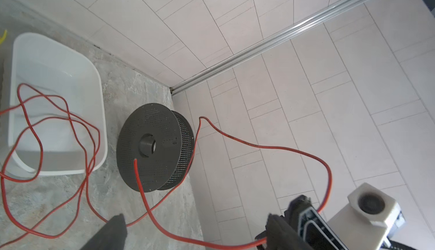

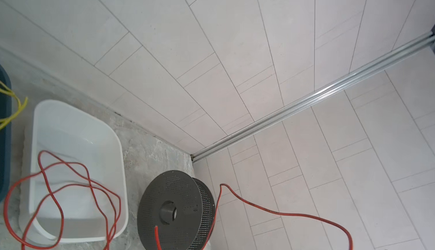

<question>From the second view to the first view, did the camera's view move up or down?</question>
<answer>down</answer>
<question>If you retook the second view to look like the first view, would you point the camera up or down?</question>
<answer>down</answer>
